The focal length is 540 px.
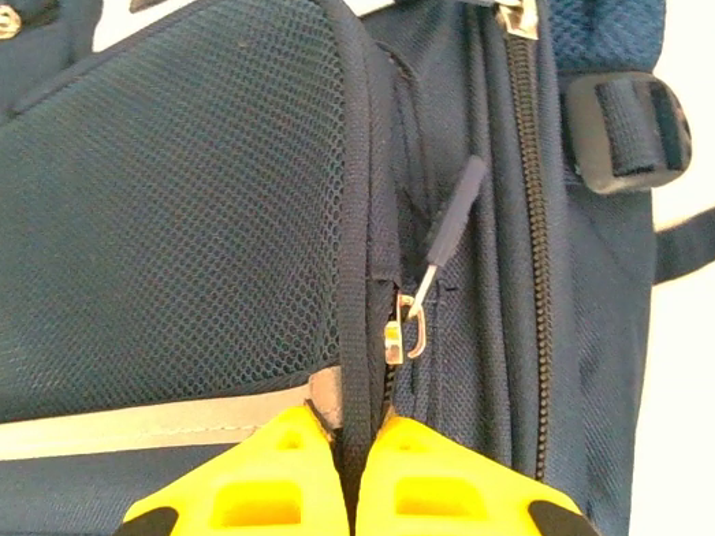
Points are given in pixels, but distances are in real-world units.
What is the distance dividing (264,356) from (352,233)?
3.4cm

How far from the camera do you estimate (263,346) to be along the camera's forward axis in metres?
0.109

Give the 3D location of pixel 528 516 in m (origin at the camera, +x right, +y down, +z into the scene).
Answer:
(0.019, 0.028, 0.062)

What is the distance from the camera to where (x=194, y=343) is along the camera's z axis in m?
0.118

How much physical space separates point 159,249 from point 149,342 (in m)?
0.022

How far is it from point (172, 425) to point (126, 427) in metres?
0.015

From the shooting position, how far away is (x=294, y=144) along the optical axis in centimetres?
11.0

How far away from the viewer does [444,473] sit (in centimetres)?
7.2

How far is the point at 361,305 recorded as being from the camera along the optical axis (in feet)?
0.295

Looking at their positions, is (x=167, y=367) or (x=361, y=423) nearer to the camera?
(x=361, y=423)

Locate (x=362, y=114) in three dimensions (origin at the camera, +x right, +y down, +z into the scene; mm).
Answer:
(1, -29, 99)

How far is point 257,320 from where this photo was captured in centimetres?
11.1

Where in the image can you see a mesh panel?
[141,193]

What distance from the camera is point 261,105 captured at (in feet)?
0.377

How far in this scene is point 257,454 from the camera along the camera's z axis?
7.7 cm

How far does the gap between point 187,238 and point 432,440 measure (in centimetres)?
7.2
